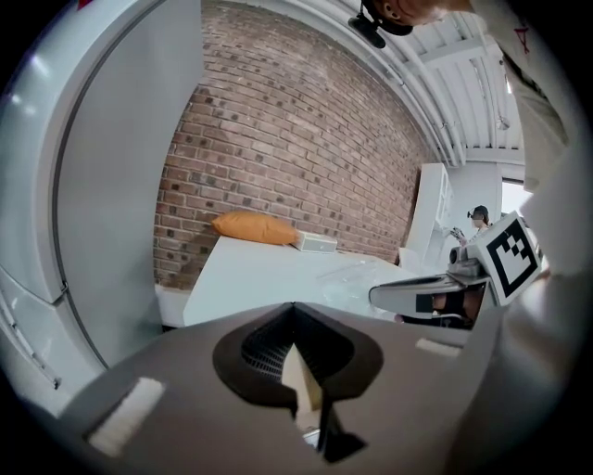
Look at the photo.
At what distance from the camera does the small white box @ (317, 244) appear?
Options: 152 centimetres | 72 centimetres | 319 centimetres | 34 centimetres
72 centimetres
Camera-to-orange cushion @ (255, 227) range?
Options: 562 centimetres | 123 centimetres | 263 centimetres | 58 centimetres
58 centimetres
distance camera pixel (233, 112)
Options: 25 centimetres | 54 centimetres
54 centimetres
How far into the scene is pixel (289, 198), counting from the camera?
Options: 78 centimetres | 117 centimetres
78 centimetres
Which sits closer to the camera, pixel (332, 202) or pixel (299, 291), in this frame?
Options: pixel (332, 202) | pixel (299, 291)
pixel (299, 291)
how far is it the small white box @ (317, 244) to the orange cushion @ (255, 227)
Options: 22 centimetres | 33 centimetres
33 centimetres
